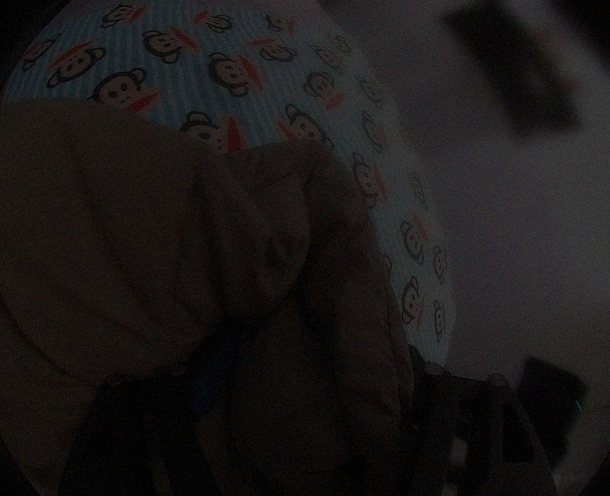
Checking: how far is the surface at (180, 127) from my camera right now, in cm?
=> Measured from the camera, the surface at (180, 127) is 17.4 cm away.
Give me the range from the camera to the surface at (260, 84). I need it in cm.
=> The camera sees the surface at (260, 84) at a depth of 23.2 cm.
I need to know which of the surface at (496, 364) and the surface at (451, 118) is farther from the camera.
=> Between the surface at (496, 364) and the surface at (451, 118), the one lying at greater depth is the surface at (496, 364).
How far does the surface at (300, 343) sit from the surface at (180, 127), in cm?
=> The surface at (180, 127) and the surface at (300, 343) are 21.5 cm apart.
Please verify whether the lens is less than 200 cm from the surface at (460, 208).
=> Yes
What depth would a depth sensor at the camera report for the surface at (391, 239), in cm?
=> The estimated depth of the surface at (391, 239) from the camera is 33.5 cm.
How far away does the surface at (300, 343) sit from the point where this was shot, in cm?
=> Seen from the camera, the surface at (300, 343) lies at a depth of 9.7 cm.
